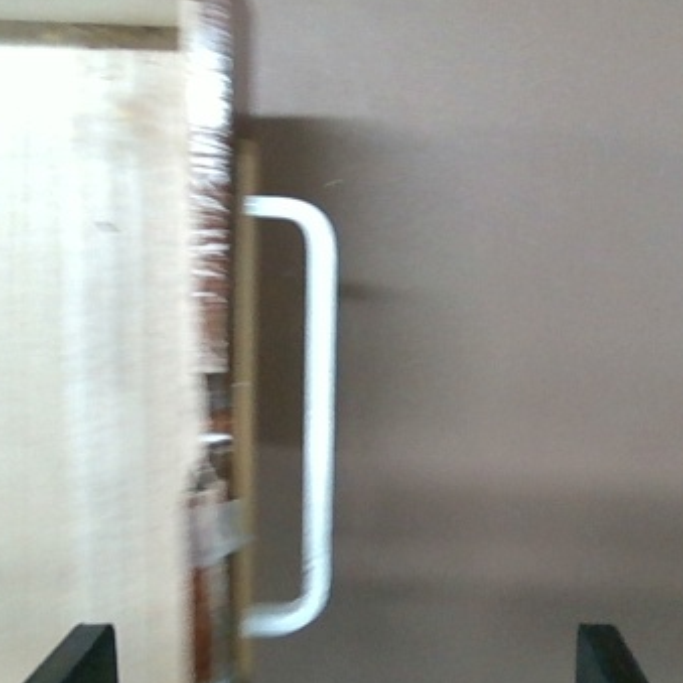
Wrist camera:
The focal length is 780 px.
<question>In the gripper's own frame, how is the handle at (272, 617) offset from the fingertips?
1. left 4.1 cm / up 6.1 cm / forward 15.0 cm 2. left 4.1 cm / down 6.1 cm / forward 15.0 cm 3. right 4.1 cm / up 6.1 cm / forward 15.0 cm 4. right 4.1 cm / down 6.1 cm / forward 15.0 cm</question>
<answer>2</answer>
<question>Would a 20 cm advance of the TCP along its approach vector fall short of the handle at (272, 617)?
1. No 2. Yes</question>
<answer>1</answer>
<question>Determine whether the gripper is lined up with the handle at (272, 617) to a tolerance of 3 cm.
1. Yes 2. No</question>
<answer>2</answer>
